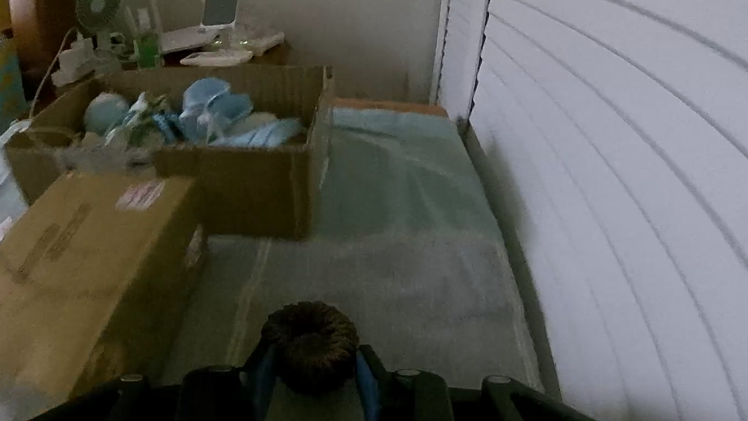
Q1. I need to know which is nearer the camera, the scrunchie seen at (x=311, y=338) or the green blanket seen at (x=385, y=238).
A1. the scrunchie

Q2. Which of the closed tan carton seen at (x=77, y=266) and the open cardboard box seen at (x=242, y=189) is at the front, depth-wise?
A2. the closed tan carton

Q3. How far is the small fan seen at (x=99, y=7) from me, looking through this camera? Report lengths in metres.
A3. roughly 0.593 metres

